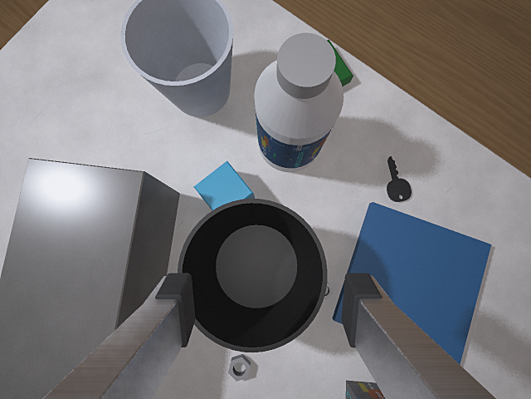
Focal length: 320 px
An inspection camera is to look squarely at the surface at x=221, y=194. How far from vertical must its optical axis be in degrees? 0 degrees.
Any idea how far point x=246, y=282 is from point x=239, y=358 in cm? 6 cm.
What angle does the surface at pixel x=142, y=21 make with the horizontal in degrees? 81 degrees.
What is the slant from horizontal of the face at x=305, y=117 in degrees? 59 degrees.
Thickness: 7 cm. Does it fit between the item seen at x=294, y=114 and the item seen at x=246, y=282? No.
